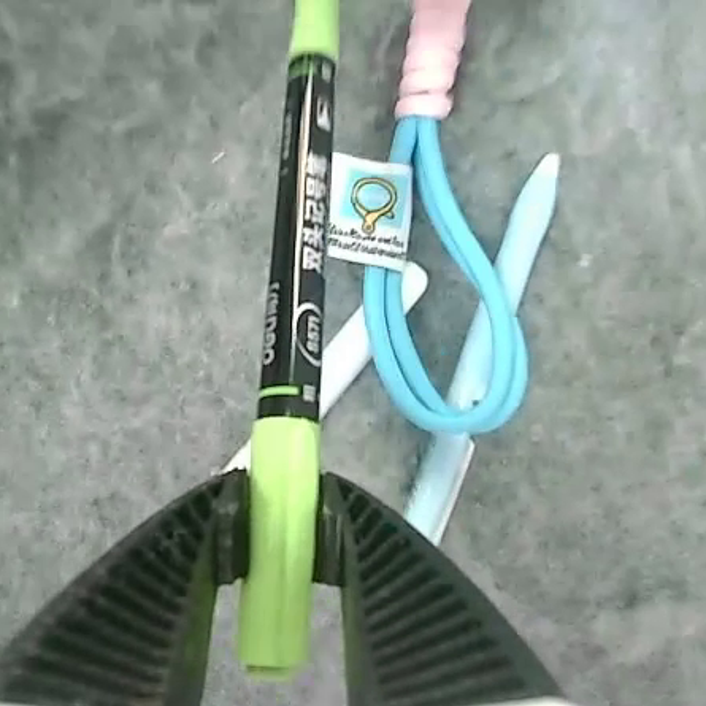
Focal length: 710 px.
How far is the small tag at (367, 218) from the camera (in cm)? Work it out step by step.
Physical size: about 2.7 cm
Edge pixels: (363, 263), (374, 161)
Size in pixels = sqrt((374 - 363)^2 + (263 - 161)^2) = 103 px
Depth = focal length * physical size / size in pixels = 710 * 2.7 / 103 = 18.6 cm
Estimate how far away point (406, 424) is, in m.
0.218
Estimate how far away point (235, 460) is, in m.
0.209
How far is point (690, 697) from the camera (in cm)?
24.9
